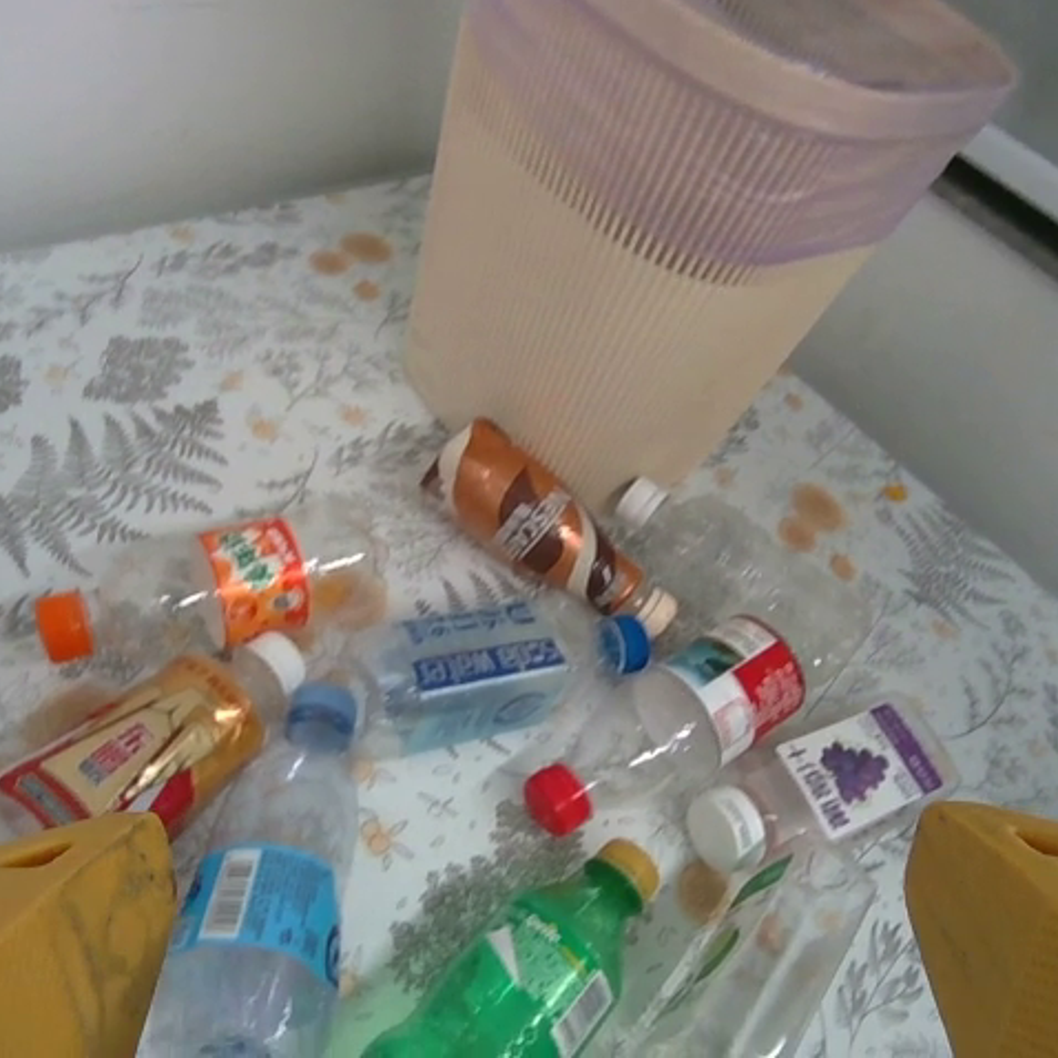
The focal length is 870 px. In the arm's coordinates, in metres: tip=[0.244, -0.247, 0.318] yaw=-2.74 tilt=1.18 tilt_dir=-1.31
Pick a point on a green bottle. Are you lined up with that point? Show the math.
Green bottle: at (527, 992)
Spot straight below the gripper: below the image
Error right in the image: about 0.075 m
Error up in the image: about 0.046 m
Image right, in the arm's axes = (cos(yaw), sin(yaw)) = (cos(-2.74), sin(-2.74)) = (-0.920, -0.391)
Image up, in the arm's axes = (-sin(yaw), cos(yaw)) = (0.391, -0.920)
Move = error right * image right + error up * image up = 0.075 * (-0.920, -0.391) + 0.046 * (0.391, -0.920) = (-0.051, -0.072) m
New position = tip + move = (0.244, -0.247) + (-0.051, -0.072) = (0.193, -0.319) m
Distance to move = sqrt((-0.051)^2 + (-0.072)^2) = 0.088 m
Lined up (within 0.02 m)? 0.088 >= 0.02, so no
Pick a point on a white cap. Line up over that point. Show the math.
White cap: at (731, 835)
Spot straight below the gripper: below the image
Error right in the image: about 0.185 m
Error up in the image: about 0.127 m
Image right, in the arm's axes = (cos(yaw), sin(yaw)) = (cos(-2.74), sin(-2.74)) = (-0.920, -0.391)
Image up, in the arm's axes = (-sin(yaw), cos(yaw)) = (0.391, -0.920)
Move = error right * image right + error up * image up = 0.185 * (-0.920, -0.391) + 0.127 * (0.391, -0.920) = (-0.121, -0.189) m
New position = tip + move = (0.244, -0.247) + (-0.121, -0.189) = (0.123, -0.436) m
Distance to move = sqrt((-0.121)^2 + (-0.189)^2) = 0.224 m
Lined up already (within 0.02 m)? 0.224 >= 0.02, so no
